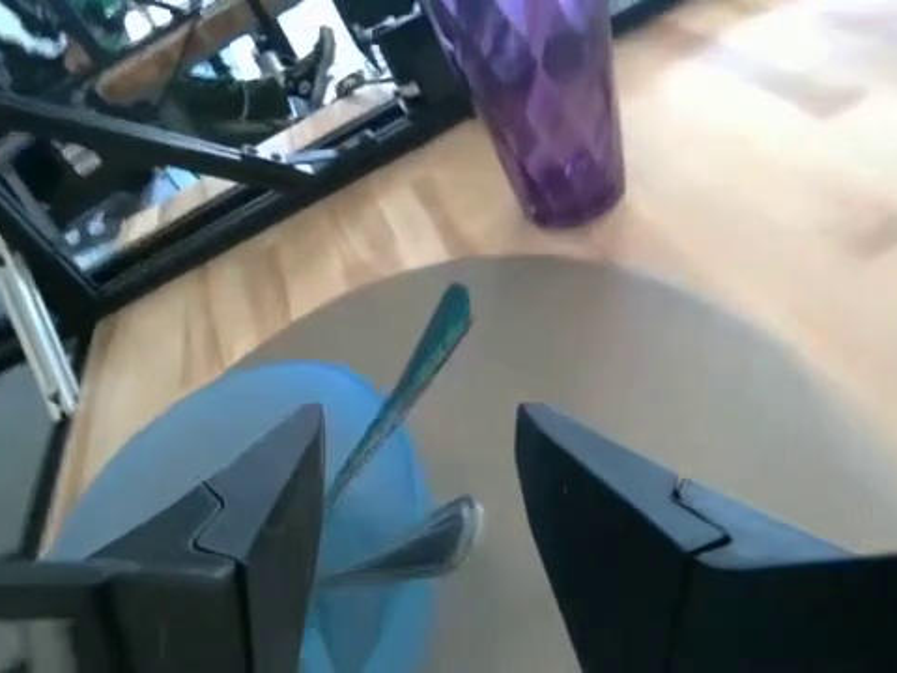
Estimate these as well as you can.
the purple cup at (537, 94) lateral displacement:
70 mm right.
gripper advance to level with the purple cup at (537, 94):
229 mm.
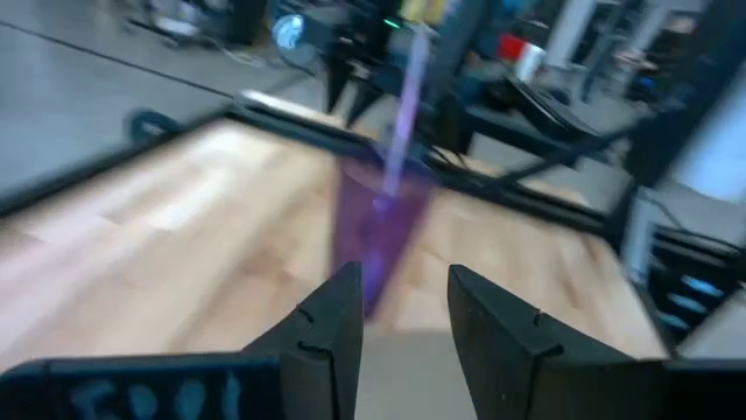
the cup at (373, 235) lateral displacement:
13 mm left.
gripper advance to level with the cup at (373, 235):
185 mm.
